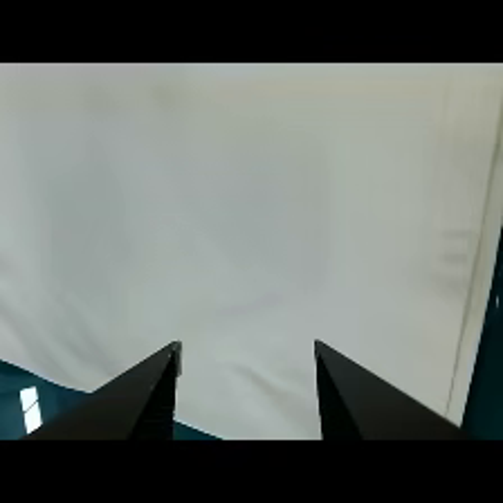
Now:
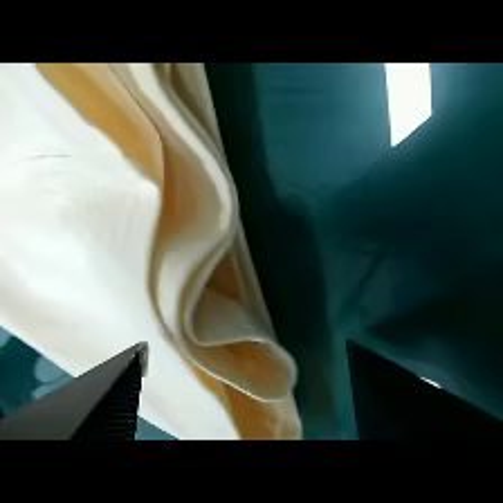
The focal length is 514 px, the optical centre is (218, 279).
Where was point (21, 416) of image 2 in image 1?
on the gripper
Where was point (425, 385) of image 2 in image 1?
on the gripper
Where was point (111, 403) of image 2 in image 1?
on the gripper
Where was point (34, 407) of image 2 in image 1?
on the gripper
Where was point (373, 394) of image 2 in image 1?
on the gripper
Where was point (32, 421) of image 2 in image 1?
on the gripper
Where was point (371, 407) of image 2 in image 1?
on the gripper
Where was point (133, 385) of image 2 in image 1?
on the gripper
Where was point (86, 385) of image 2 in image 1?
on the gripper
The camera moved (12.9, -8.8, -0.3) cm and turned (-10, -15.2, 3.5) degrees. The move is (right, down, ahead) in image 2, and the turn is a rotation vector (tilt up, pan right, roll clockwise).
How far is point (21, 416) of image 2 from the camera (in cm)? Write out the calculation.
Match in image 1: it moves with the camera, so can't triangulate
Depth: about 11.3 cm
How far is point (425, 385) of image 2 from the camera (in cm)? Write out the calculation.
Match in image 1: it moves with the camera, so can't triangulate
Depth: about 13.4 cm
